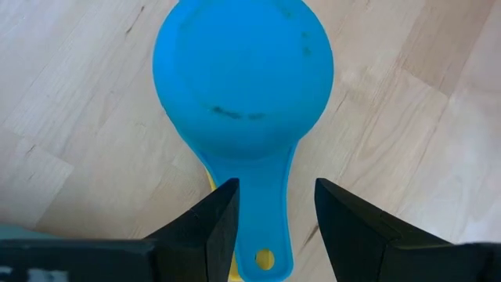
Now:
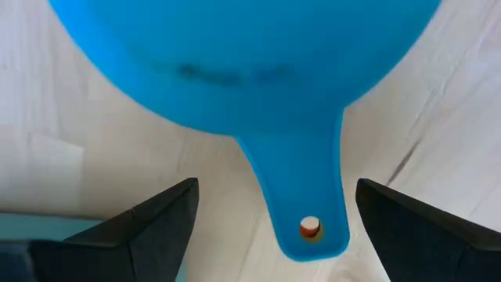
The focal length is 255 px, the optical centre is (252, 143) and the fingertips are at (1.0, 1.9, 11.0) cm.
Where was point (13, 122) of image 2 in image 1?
[26, 134]
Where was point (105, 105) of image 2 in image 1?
[111, 138]
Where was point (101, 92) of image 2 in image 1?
[113, 129]
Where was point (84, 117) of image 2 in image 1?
[89, 144]
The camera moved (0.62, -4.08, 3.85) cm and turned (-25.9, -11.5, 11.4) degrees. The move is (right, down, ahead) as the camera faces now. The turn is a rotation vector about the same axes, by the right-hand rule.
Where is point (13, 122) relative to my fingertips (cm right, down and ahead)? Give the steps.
In image 1: (26, 134)
Lens distortion: small
Without the rotation = (26, 134) rotated by (25.9, 11.5, -11.4) degrees = (83, 59)
Shift in x = 83 - 13 = 70 px
Pixels from centre = 83 - 252 = -169 px
Depth = (focal length * move right - pixels from centre * move ahead) / shift = (255 * 0.62 - (-169) * 3.85) / 70 = (158.1 - (-650.65)) / 70 = 808.75 / 70 = 11.6 cm
Right of the camera = (x - centre x) * depth / focal length = (13 - 252) * 11.6 / 255 = -10.9 cm
Down from the camera = (y - centre y) * depth / focal length = (122 - 143) * 11.6 / 255 = -1.0 cm
From the fingertips = (right, down, depth) - fingertips = (-10.9, -1.0, 11.6) - (1.0, 1.9, 11.0) = (-11.9, -2.9, 0.6) cm
Between the fingers? no
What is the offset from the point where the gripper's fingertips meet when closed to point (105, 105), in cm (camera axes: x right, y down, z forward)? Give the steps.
In image 1: (111, 138)
Lens distortion: small
Without the rotation = (111, 138) rotated by (25.9, 11.5, -11.4) degrees = (153, 44)
Shift in y = 44 - 105 = -61 px
Pixels from centre = 44 - 143 = -99 px
Depth = (focal length * move down - pixels from centre * move ahead) / shift = (255 * (-4.08) - (-99) * 3.85) / (-61) = (-1040.4 - (-381.15)) / (-61) = -659.25 / (-61) = 10.8 cm
Right of the camera = (x - centre x) * depth / focal length = (105 - 252) * 10.8 / 255 = -6.2 cm
Down from the camera = (y - centre y) * depth / focal length = (105 - 143) * 10.8 / 255 = -1.6 cm
From the fingertips = (right, down, depth) - fingertips = (-6.2, -1.6, 10.8) - (1.0, 1.9, 11.0) = (-7.2, -3.5, -0.2) cm
Between the fingers? no
